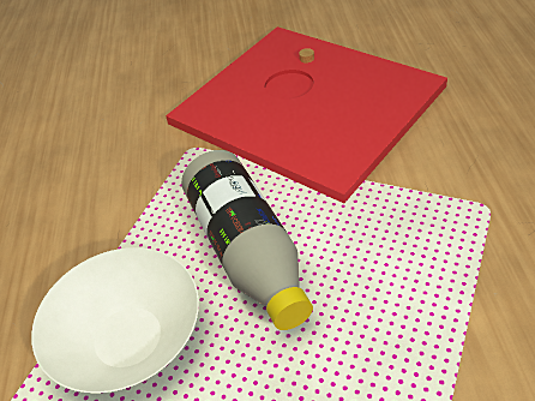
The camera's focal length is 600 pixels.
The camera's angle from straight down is 44 degrees.
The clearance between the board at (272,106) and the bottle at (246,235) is 3.2 cm.
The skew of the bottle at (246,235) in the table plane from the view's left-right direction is 65 degrees.
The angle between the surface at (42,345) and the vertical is 42 degrees.
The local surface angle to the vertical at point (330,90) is 90 degrees.
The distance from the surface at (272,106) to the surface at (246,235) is 21.2 cm.
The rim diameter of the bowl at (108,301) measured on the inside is 11.8 cm.
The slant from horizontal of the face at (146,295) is 40 degrees.
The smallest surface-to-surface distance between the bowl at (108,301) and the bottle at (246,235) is 2.5 cm.
